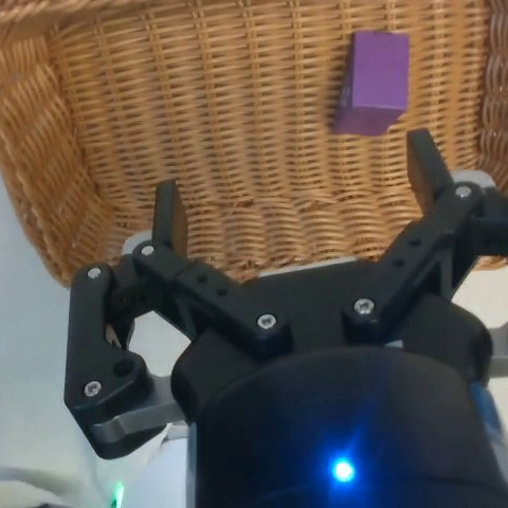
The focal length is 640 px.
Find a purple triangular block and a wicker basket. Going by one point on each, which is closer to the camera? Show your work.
Purple triangular block: pixel (373, 82), depth ≈ 34.1 cm
Wicker basket: pixel (129, 158), depth ≈ 40.0 cm
Comparison: 34.1 < 40.0
Answer: purple triangular block
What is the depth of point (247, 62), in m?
0.362
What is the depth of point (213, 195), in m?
0.414
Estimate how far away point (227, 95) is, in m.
0.374
